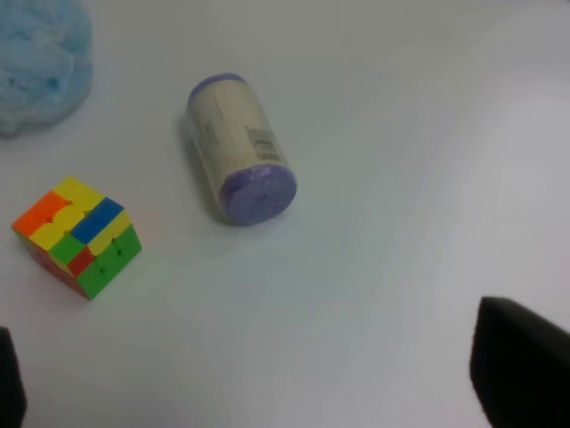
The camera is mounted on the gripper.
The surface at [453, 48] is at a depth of 58.0cm.
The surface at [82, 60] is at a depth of 49.3cm.
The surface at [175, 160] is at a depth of 49.0cm.
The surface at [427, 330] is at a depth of 40.0cm.
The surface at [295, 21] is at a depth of 60.4cm.
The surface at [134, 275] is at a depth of 42.4cm.
